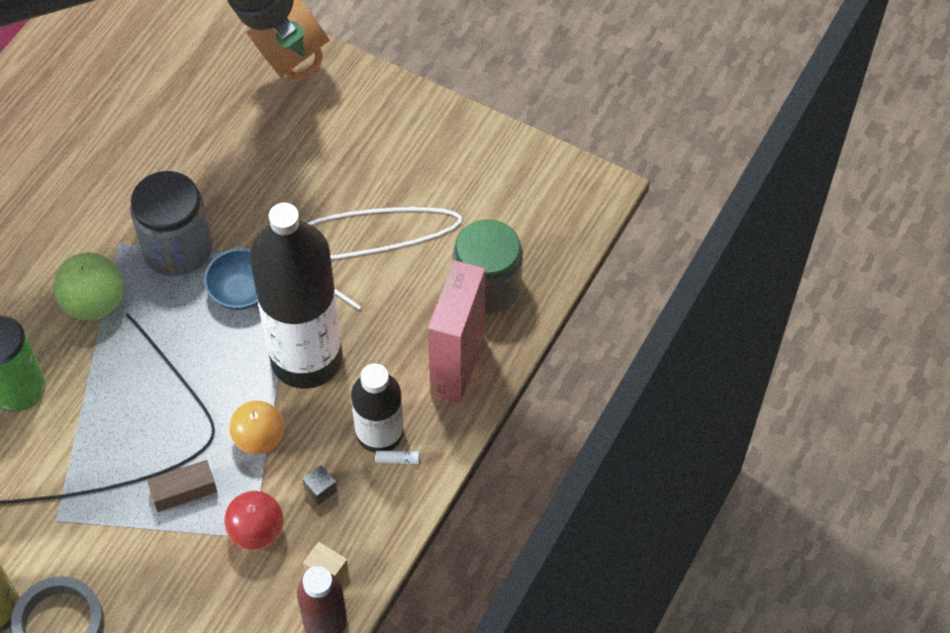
viewer distance to the jar near (x=170, y=224) (m): 2.11
estimated depth of the bowl near (x=232, y=280) (m): 2.20
depth at the bottle near (x=322, y=602) (m): 1.90
